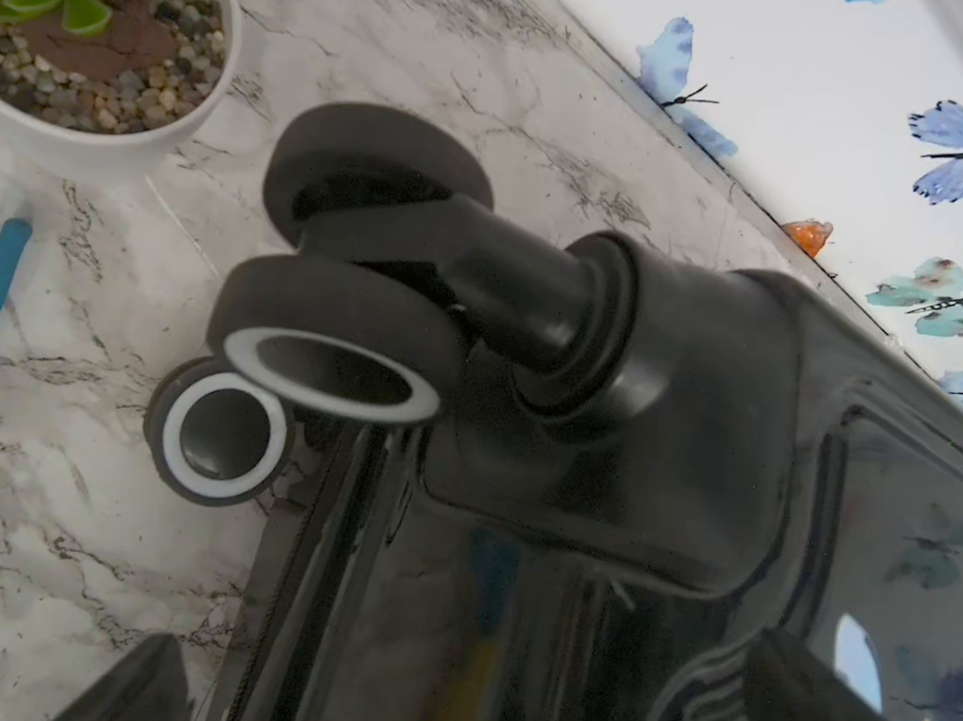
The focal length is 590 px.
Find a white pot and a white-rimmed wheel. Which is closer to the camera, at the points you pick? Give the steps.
White pot: at (104, 152), depth ≈ 19.4 cm
White-rimmed wheel: at (215, 427), depth ≈ 25.3 cm
Compare the depths: 19.4 < 25.3
Answer: white pot
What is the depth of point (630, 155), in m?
0.449
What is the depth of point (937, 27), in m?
0.361
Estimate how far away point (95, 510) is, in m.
0.247
